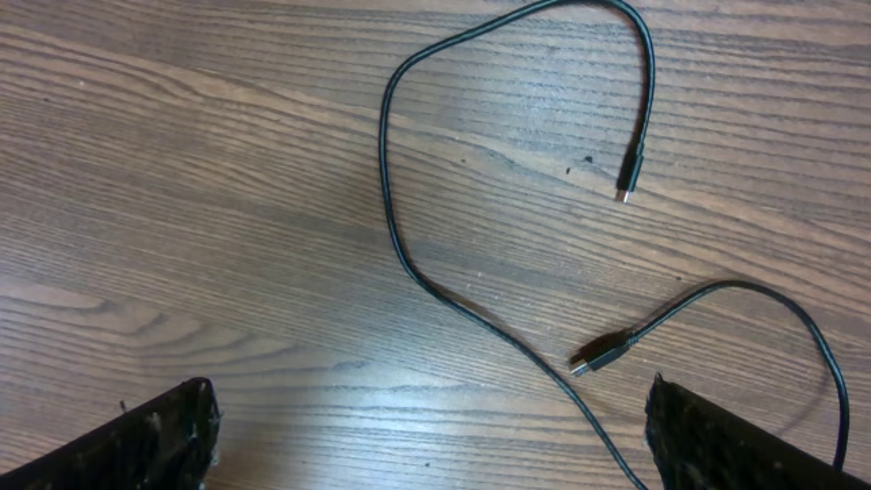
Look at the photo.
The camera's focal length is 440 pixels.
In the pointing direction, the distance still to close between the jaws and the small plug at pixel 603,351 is 164 mm.
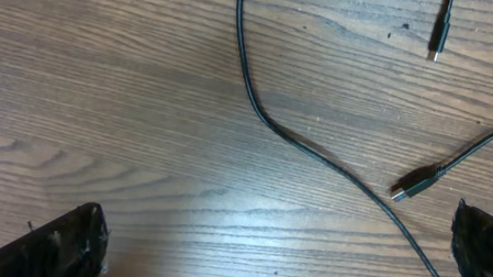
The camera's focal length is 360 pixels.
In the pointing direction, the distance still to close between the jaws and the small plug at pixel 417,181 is 162 mm.
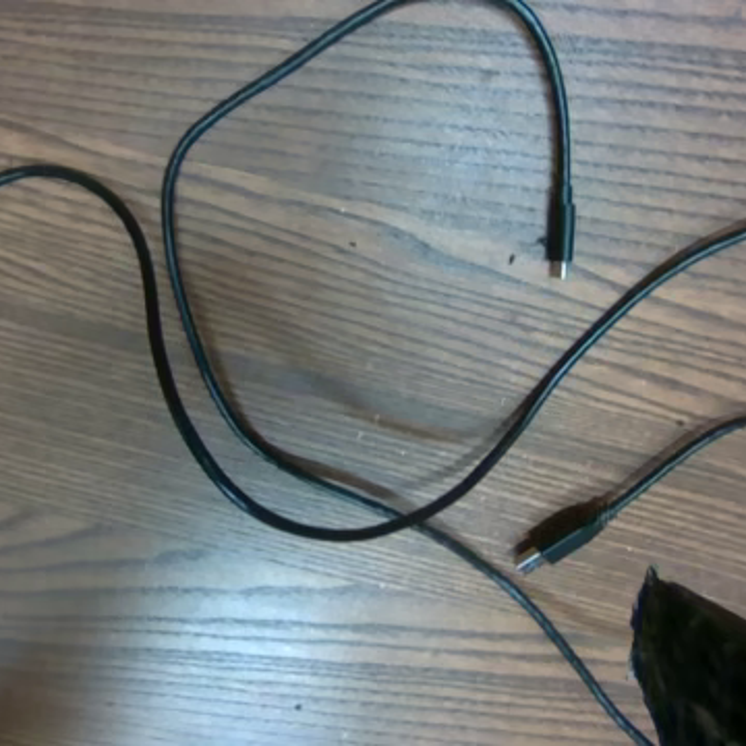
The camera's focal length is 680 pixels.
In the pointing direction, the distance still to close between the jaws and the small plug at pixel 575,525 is 165 mm.
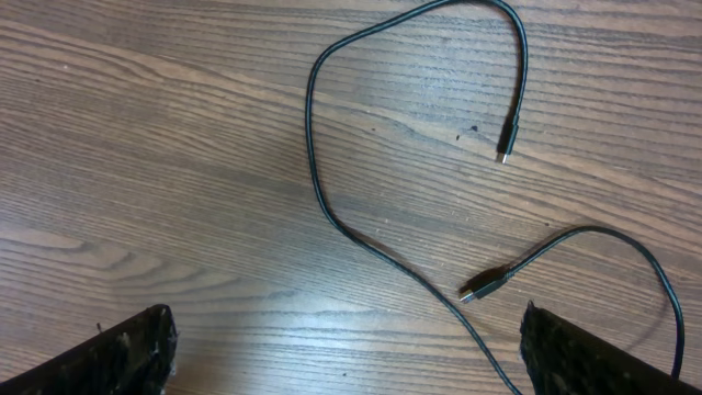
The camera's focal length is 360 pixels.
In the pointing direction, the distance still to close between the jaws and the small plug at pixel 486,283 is 164 mm.
